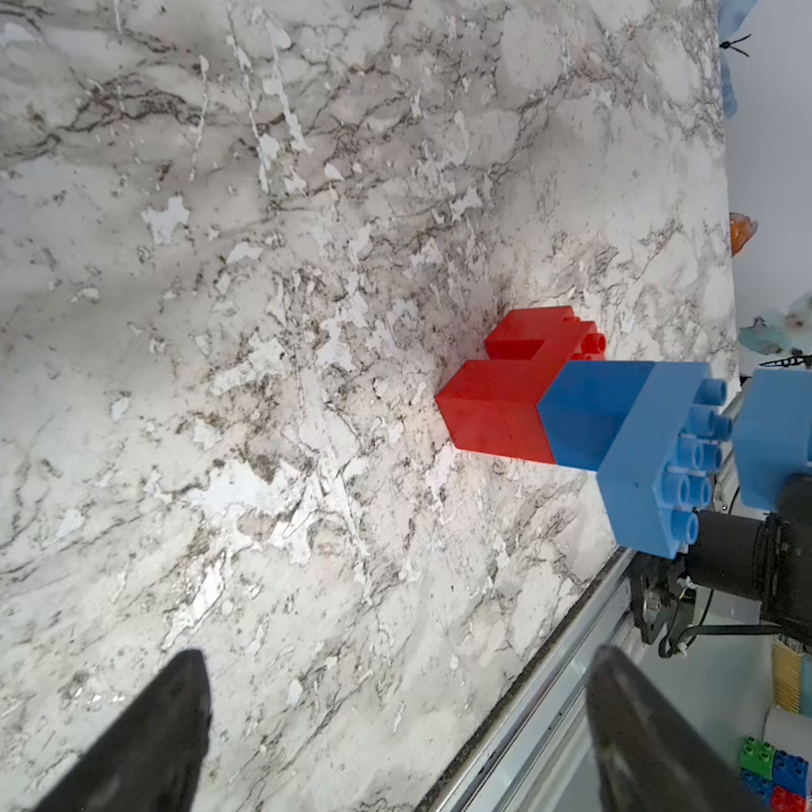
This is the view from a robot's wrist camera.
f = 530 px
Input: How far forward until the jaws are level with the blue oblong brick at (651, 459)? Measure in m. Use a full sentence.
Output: Looking down the gripper's axis, the fingertips are behind the blue oblong brick at (651, 459) by 0.074 m.
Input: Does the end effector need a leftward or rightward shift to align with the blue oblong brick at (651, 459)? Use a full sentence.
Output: The lateral correction needed for the blue oblong brick at (651, 459) is to the right.
